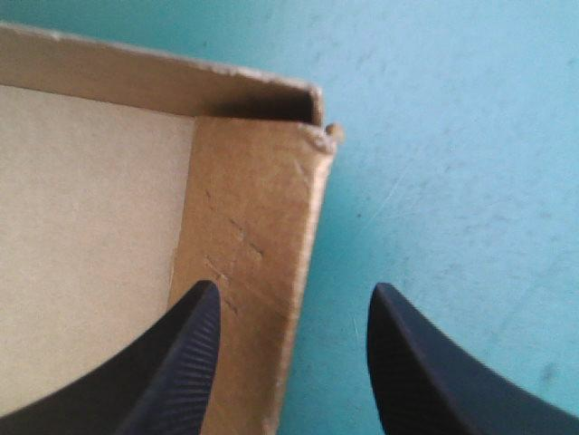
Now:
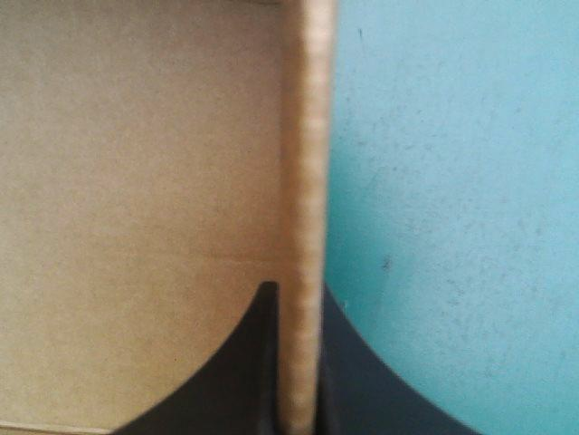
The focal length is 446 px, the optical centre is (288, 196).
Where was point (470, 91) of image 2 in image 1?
out of view
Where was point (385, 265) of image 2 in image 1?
[552, 377]
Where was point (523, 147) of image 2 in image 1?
out of view
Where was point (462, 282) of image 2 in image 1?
out of view
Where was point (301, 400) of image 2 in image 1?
moved
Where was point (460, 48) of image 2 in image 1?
out of view
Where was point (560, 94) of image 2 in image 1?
out of view
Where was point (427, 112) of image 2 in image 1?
out of view
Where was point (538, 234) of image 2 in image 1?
out of view
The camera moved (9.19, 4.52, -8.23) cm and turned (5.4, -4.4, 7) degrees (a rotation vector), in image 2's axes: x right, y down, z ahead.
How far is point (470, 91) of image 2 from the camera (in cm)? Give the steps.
Match in image 1: out of view, so can't triangulate
Estimated depth ≈ 27.2 cm
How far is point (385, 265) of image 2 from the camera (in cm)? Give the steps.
Match in image 1: (552, 377)
Lens distortion: small
Corrected for the turn = (552, 377) rotated by (-5.4, 4.4, -7) degrees = (639, 400)
Parallax in x = 639 - 385 = 254 px
Pixels from centre = 639 - 288 = 351 px
Depth = (focal length * move right - pixels from centre * move ahead) / parallax = (446 * 9.19 - 351 * (-8.23)) / 254 = (4098.74 - (-2888.73)) / 254 = 6987.47 / 254 = 27.5 cm
